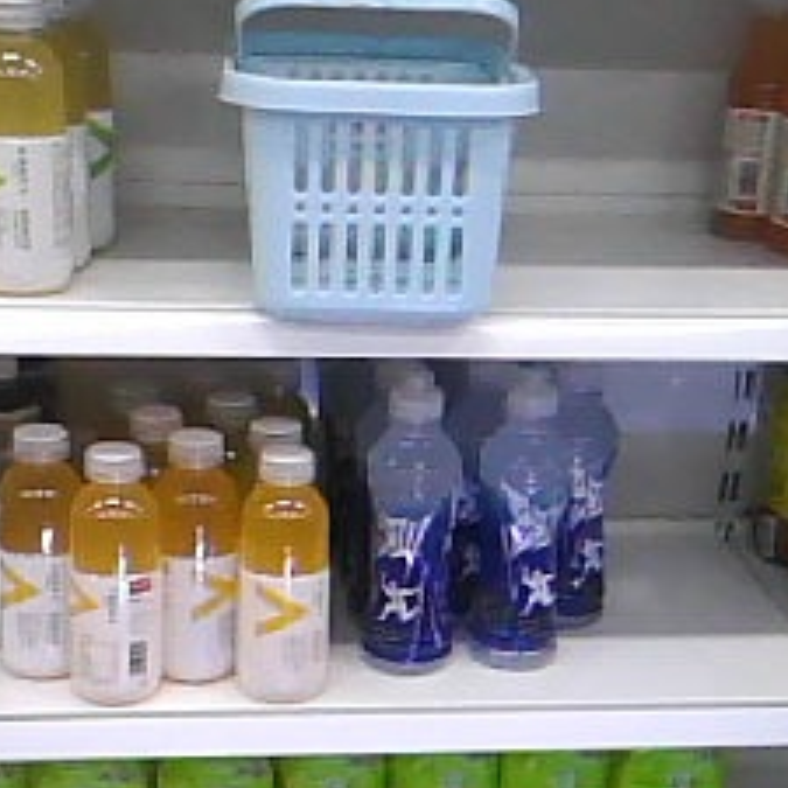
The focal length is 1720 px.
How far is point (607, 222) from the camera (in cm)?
144.9
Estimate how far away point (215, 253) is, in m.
1.275
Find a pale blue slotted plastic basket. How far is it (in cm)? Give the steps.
Position in the image: (372, 169)
Opposite edges: (241, 151), (511, 159)
Size in pixels = √((511 - 241)² + (159 - 151)²) = 270 px
True size ≈ 16.6 cm
Distance = focal length · true size / size in pixels = 1720 · 16.6 / 270 = 105.7 cm
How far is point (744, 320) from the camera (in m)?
1.173
